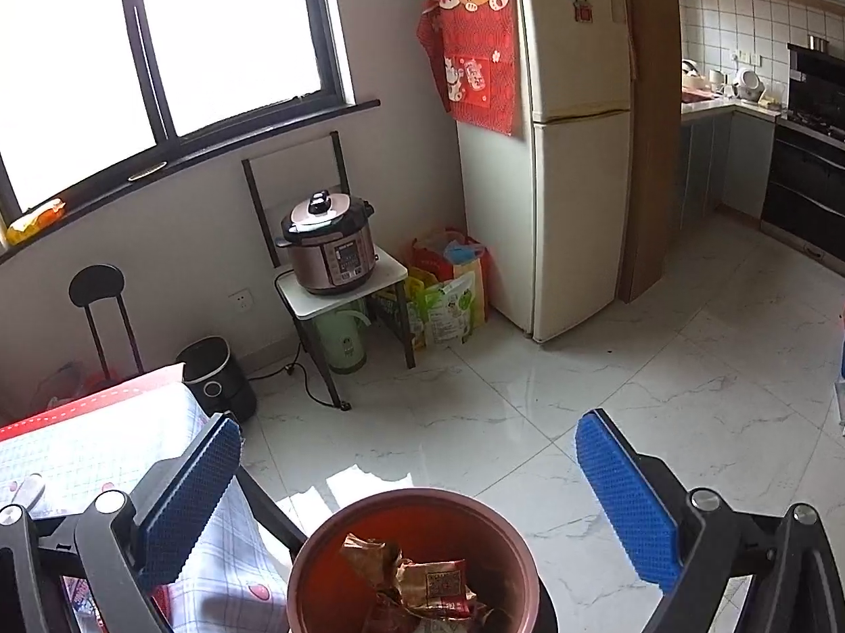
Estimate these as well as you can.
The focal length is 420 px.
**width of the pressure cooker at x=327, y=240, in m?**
0.275

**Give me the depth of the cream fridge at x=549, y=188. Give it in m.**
1.215

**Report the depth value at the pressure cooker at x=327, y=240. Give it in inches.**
46.7

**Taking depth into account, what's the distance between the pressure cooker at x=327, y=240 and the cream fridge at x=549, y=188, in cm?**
69.5

